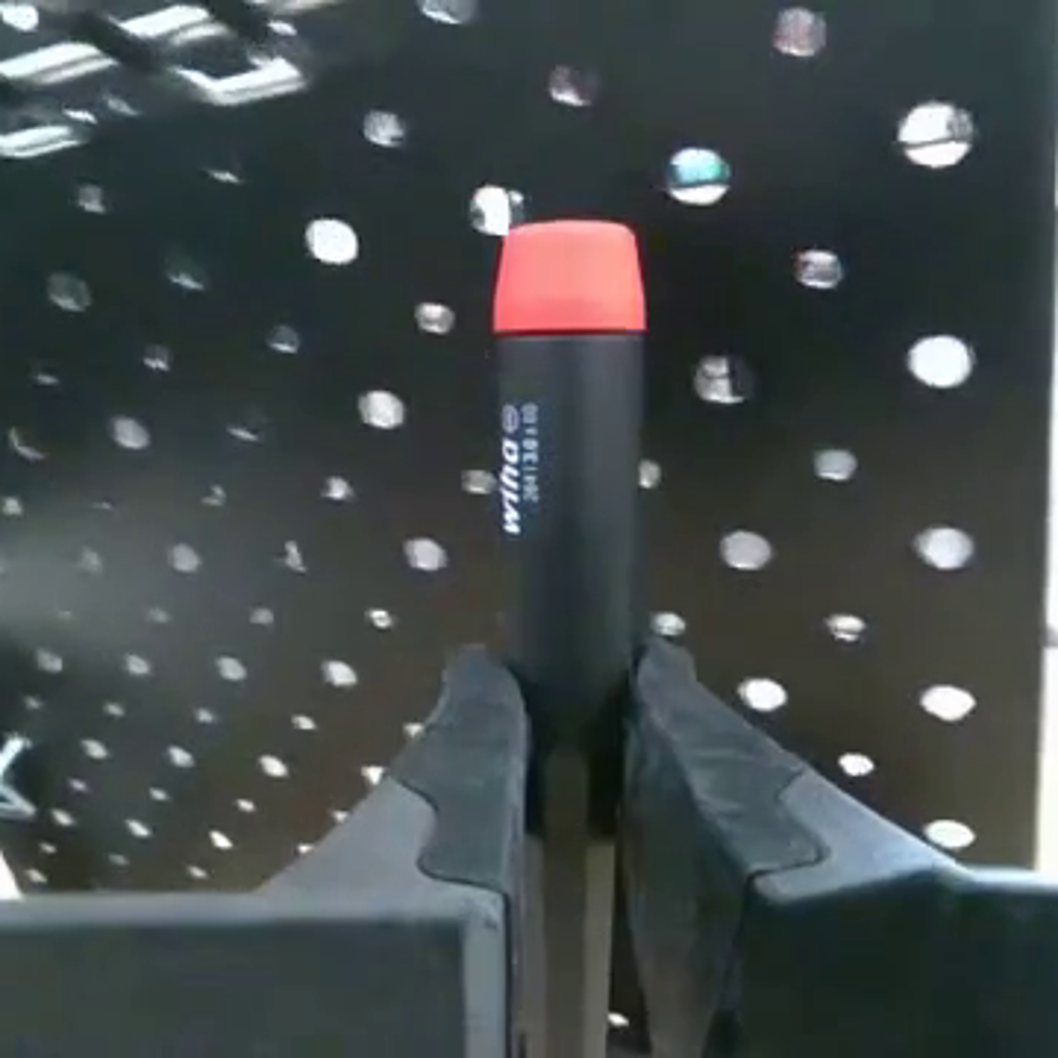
1. To move the view from the silver hook at (7, 806) over to the red cap at (568, 292), should the frame pan left or right?
(A) left
(B) right
B
2. Which is horizontally closer to the image's right edge, the red cap at (568, 292) or the silver hook at (7, 806)?
(A) the silver hook
(B) the red cap
B
